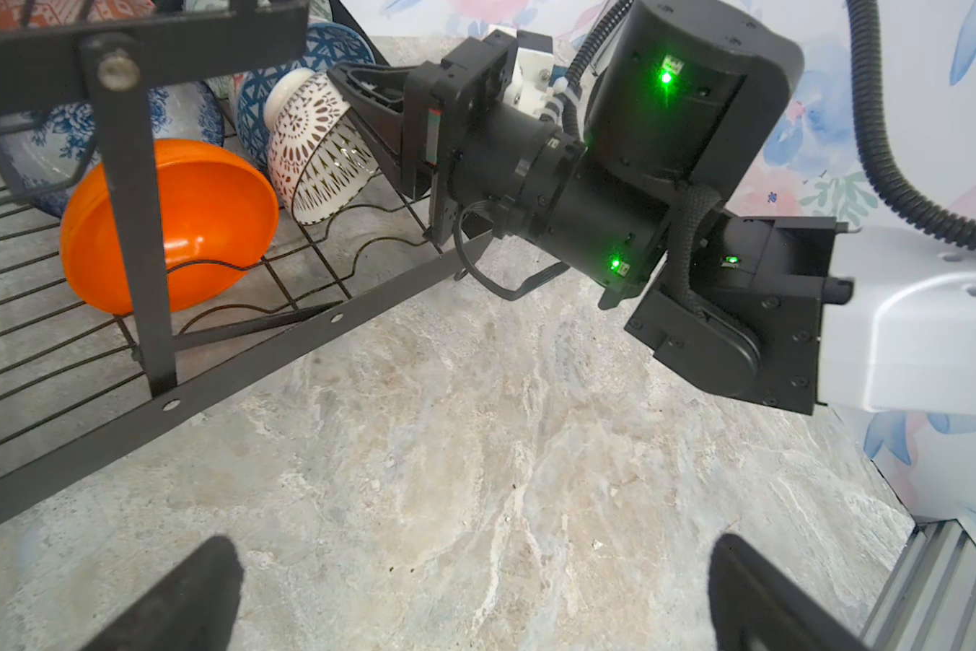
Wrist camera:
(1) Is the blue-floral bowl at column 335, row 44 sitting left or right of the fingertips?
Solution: left
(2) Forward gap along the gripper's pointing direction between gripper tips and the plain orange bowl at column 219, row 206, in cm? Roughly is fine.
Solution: ~23 centimeters
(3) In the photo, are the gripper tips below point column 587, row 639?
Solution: no
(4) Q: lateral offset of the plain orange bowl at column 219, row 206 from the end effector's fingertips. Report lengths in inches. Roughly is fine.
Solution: 6 inches to the left
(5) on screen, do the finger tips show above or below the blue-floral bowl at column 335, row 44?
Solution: below
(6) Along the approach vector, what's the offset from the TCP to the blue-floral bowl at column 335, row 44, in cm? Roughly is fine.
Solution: ~33 centimeters
